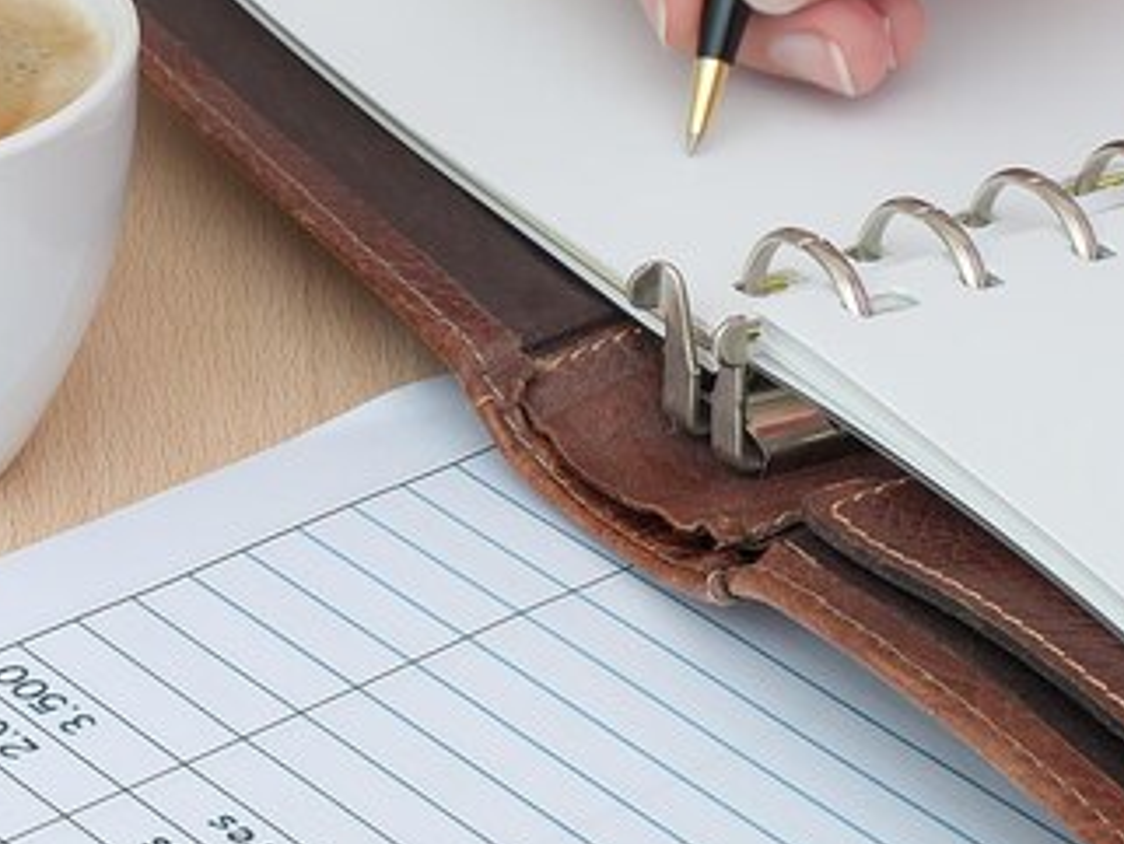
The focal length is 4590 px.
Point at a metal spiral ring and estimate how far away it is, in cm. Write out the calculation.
Position in the image: (1045, 197)
Edge pixels: (982, 187), (1104, 250)
Apparent span = √((1104 − 982)² + (250 − 187)²) = 137 px
True span ≈ 1.7 cm
Distance from the camera = focal length × true span ÷ apparent span = 4590 × 1.7 ÷ 137 = 57.0 cm
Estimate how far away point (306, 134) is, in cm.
62.9
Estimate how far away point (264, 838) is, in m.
0.527
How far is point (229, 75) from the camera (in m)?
0.641
